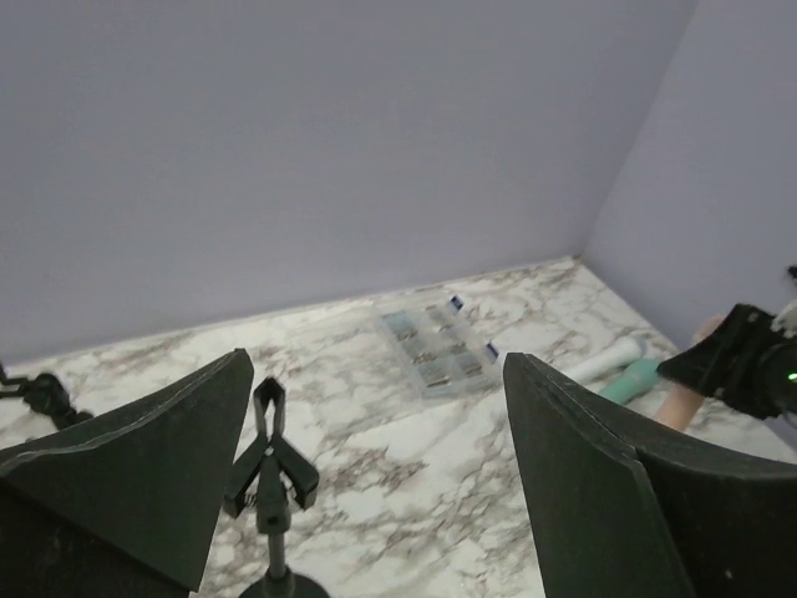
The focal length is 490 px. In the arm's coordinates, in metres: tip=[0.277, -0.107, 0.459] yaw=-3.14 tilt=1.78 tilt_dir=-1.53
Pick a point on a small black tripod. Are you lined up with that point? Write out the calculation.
Small black tripod: at (45, 395)
Spot straight below the gripper: below the image
Error right in the image ≈ -0.258 m
Error up in the image ≈ 0.166 m
Image right, in the arm's axes = (cos(yaw), sin(yaw)) = (cos(-3.14), sin(-3.14)) = (-1.000, -0.002)
Image up, in the arm's axes = (-sin(yaw), cos(yaw)) = (0.002, -1.000)
Move = error right × image right + error up × image up = -0.258 × (-1.000, -0.002) + 0.166 × (0.002, -1.000) = (0.258, -0.165) m
Goal = tip + move = (0.277, -0.107) + (0.258, -0.165) = (0.535, -0.272) m
Length of the move = √(0.258² + (-0.165)²) = 0.306 m
Lined up (within 0.02 m)? 0.306 ≥ 0.02, so no
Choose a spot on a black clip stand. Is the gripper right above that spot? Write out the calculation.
Black clip stand: at (269, 457)
Spot straight below the gripper: below the image
Error right in the image ≈ -0.046 m
Error up in the image ≈ 0.050 m
Image right, in the arm's axes = (cos(yaw), sin(yaw)) = (cos(-3.14), sin(-3.14)) = (-1.000, -0.002)
Image up, in the arm's axes = (-sin(yaw), cos(yaw)) = (0.002, -1.000)
Move = error right × image right + error up × image up = -0.046 × (-1.000, -0.002) + 0.050 × (0.002, -1.000) = (0.046, -0.050) m
Goal = tip + move = (0.277, -0.107) + (0.046, -0.050) = (0.323, -0.157) m
Length of the move = √(0.046² + (-0.050)²) = 0.068 m
Lined up (within 0.02 m)? 0.068 ≥ 0.02, so no
